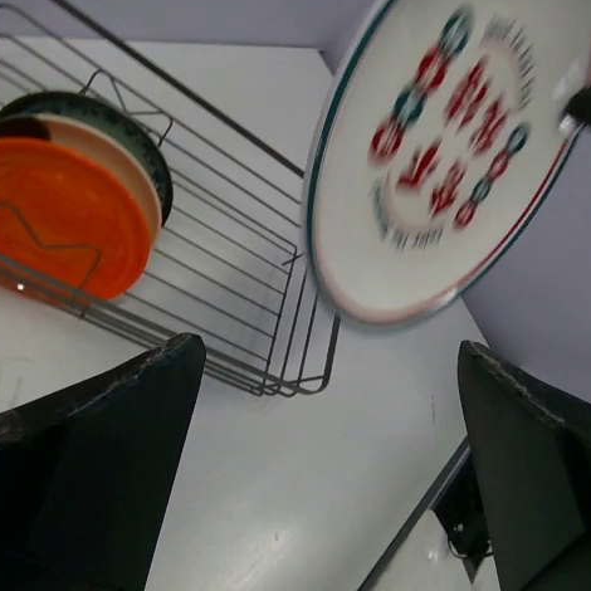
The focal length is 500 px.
How far is the dish rack at column 225, row 279 laterally from where the fingertips are?
=> left by 5.4 inches
Please find the distance between the orange-backed plate at column 38, row 201 and the gripper's fingertips.
=> about 12.7 inches
lateral delta fingertips to the white plate at column 426, row 181
=> right by 1.5 inches
